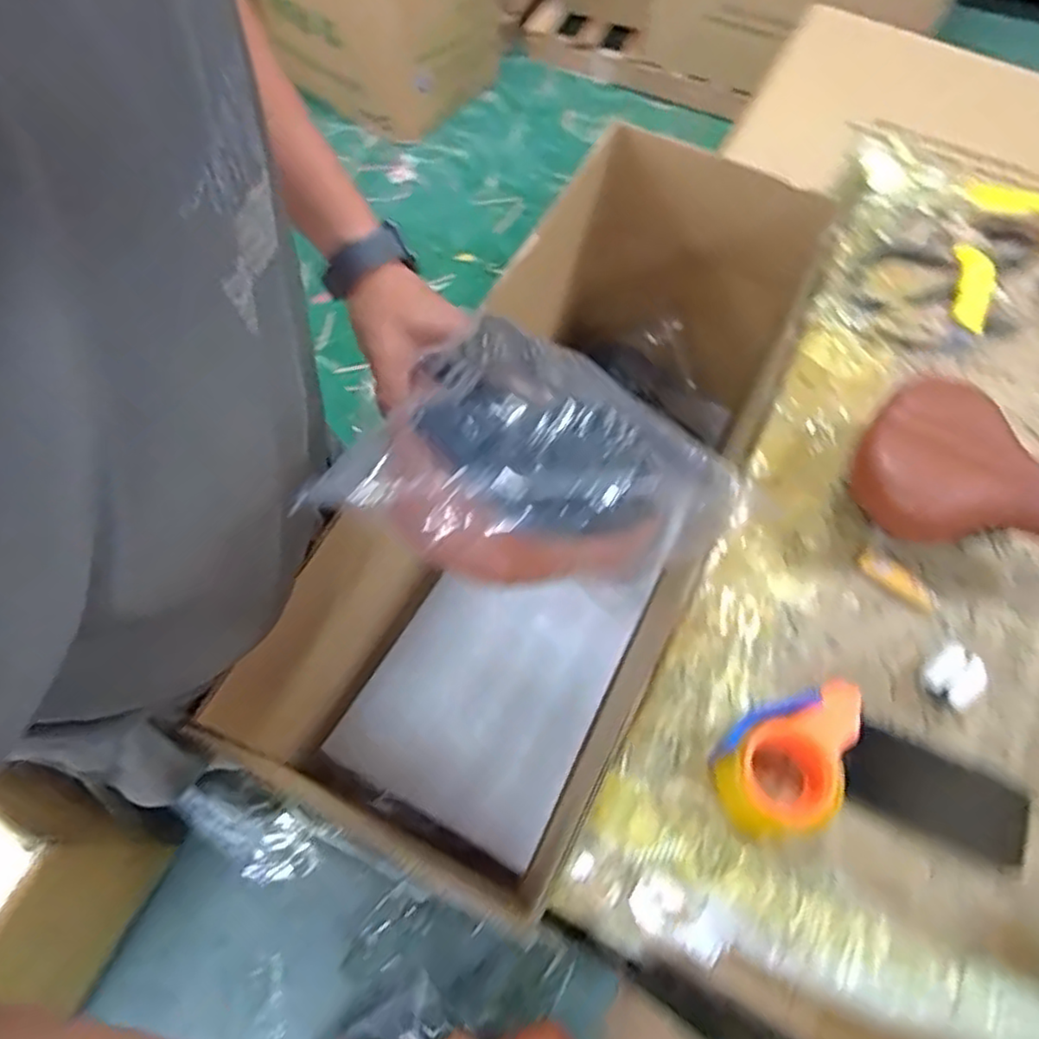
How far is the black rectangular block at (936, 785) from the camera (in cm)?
63.5
